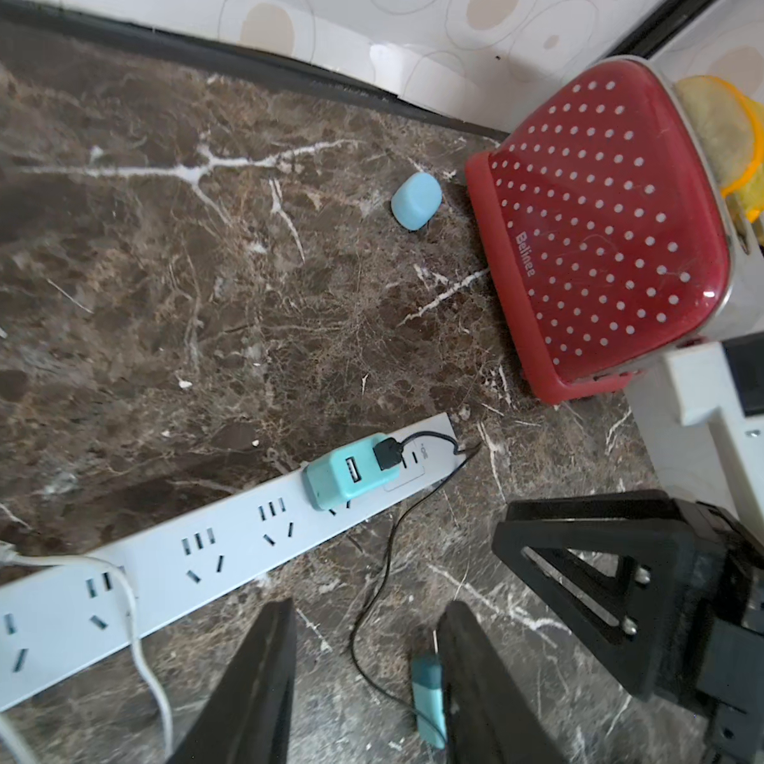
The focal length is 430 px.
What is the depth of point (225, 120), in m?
0.345
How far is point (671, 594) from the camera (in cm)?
16.8
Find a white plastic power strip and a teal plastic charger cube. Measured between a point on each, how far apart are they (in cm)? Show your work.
White plastic power strip: at (31, 632), depth ~ 17.8 cm
Teal plastic charger cube: at (417, 197), depth ~ 40.6 cm
Difference across the image ~ 32.3 cm
Depth difference = 40.6 - 17.8 = 22.8 cm
Total distance = sqrt(difference across the image**2 + depth difference**2) = sqrt(32.3**2 + 22.8**2) = 39.5 cm
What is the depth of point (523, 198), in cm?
43.2
